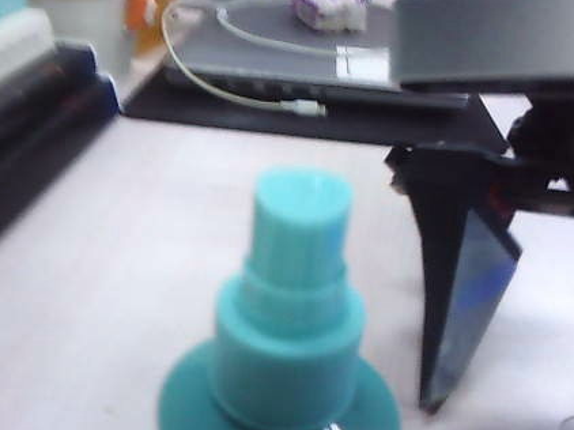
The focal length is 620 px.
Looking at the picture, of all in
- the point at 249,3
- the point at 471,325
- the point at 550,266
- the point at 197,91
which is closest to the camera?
the point at 471,325

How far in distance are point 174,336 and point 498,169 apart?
0.13 meters

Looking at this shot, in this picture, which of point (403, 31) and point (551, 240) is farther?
point (551, 240)

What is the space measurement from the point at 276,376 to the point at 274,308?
1.1cm

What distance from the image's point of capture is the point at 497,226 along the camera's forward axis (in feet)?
0.74

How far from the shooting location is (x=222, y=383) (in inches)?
4.01

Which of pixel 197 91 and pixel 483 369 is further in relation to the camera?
pixel 197 91

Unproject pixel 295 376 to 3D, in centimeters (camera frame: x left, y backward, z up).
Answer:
(-0.1, -9.5, -2.5)

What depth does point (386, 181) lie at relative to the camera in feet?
1.23

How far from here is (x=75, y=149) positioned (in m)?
0.36

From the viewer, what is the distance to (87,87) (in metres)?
0.39

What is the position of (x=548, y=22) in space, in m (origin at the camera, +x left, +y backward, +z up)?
(-0.053, -0.133, 0.039)

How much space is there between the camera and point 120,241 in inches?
11.36

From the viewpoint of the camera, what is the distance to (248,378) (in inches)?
3.82

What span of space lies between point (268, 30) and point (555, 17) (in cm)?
47.2

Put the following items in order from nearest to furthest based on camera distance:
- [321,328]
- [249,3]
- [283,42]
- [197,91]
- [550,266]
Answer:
[321,328], [550,266], [197,91], [283,42], [249,3]

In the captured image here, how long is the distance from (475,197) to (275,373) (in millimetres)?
137

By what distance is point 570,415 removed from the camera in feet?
0.71

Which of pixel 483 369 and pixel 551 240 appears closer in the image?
pixel 483 369

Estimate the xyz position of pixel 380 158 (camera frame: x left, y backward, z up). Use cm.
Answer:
(-5.9, -40.4, 3.6)

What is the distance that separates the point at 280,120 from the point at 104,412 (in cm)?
28.6

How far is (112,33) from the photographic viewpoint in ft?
1.49
